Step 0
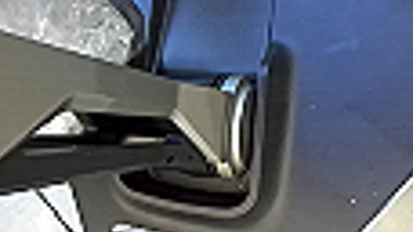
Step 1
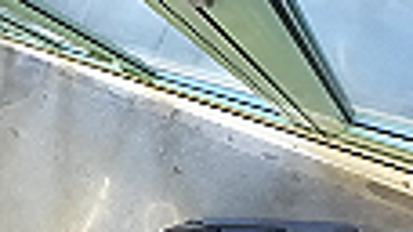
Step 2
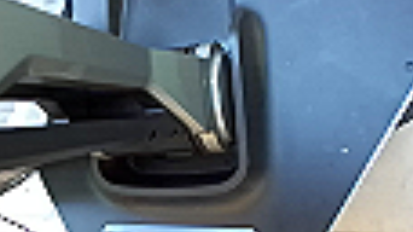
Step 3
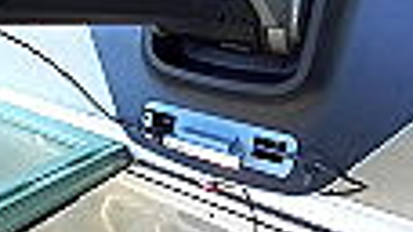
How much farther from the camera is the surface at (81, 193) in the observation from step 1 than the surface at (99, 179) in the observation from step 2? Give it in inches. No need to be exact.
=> 52
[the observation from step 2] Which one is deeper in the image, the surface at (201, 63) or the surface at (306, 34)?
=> surface at (306, 34)
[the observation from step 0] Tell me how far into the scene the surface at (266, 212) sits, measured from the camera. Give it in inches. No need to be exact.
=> 15
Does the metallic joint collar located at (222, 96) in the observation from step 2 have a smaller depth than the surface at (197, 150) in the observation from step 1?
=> Yes
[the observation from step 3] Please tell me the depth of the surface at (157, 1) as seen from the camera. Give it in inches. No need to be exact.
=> 7
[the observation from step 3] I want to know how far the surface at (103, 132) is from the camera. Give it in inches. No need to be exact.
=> 38
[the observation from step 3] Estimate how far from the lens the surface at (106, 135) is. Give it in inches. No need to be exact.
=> 37
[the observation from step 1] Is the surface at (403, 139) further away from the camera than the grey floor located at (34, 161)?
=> No
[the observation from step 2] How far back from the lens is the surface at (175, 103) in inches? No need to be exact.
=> 11
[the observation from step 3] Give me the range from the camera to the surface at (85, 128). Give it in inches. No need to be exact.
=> 39
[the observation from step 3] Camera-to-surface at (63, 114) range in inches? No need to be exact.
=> 40
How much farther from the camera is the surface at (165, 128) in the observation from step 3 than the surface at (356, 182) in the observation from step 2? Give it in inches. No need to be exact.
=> 5
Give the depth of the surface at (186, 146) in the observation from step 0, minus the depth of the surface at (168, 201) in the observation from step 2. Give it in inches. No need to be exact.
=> -4
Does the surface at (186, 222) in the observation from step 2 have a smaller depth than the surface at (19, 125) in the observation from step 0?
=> No
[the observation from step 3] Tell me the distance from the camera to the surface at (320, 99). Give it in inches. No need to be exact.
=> 14
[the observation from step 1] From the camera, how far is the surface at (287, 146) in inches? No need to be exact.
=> 49
